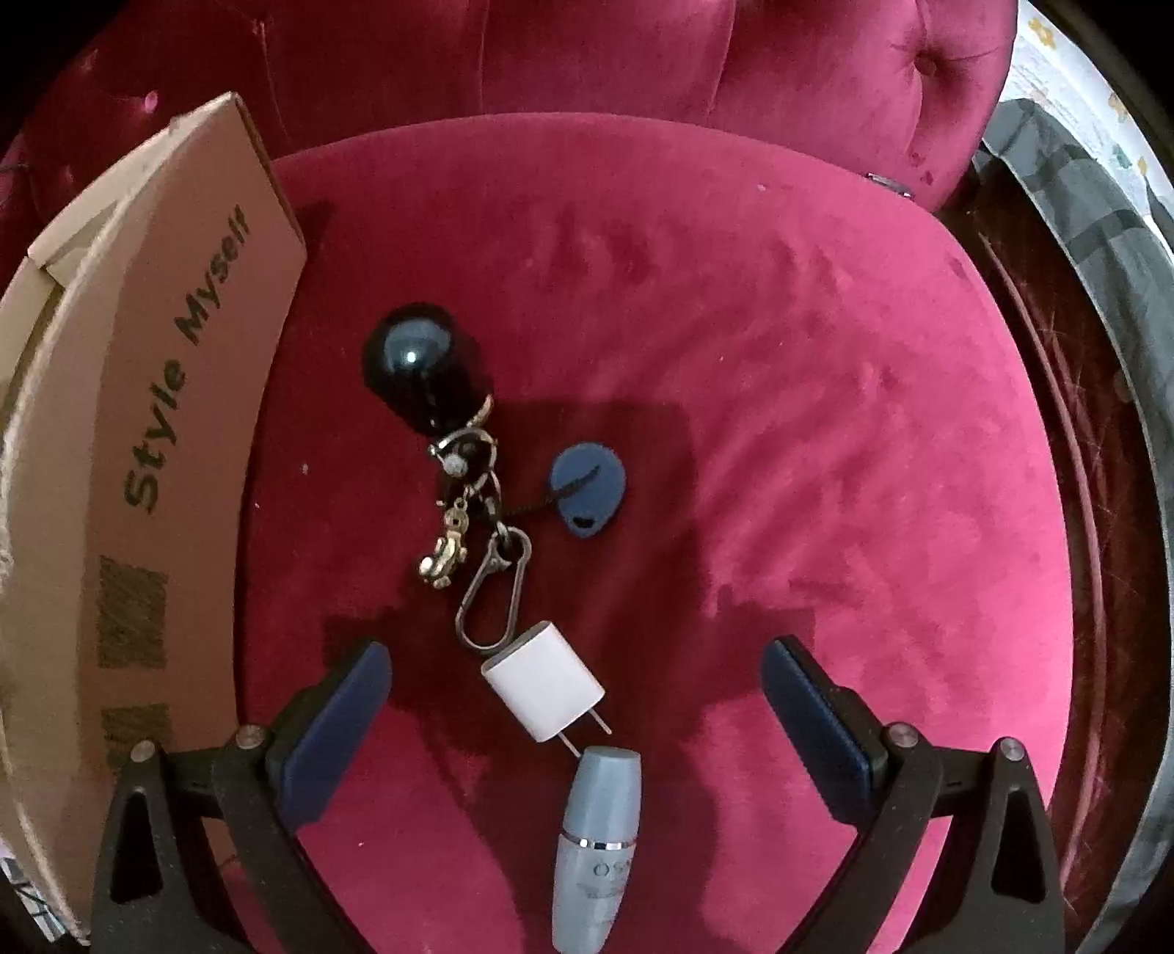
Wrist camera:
* **the blue tag at (593,505) width across (inches):** 1
* **estimated depth of the blue tag at (593,505) (inches):** 6
* **sensor-to-red velvet seat cushion at (797,365) distance (inches):** 7
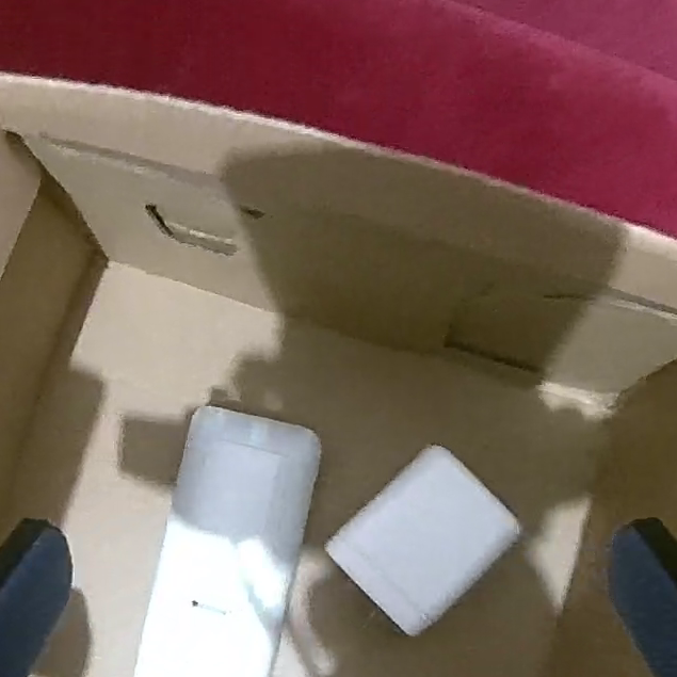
* **the white plastic wall charger block at (423,541) width across (inches):** 2
* **estimated depth of the white plastic wall charger block at (423,541) (inches):** 8
* **sensor-to-cardboard box at (98,262) distance (inches):** 10
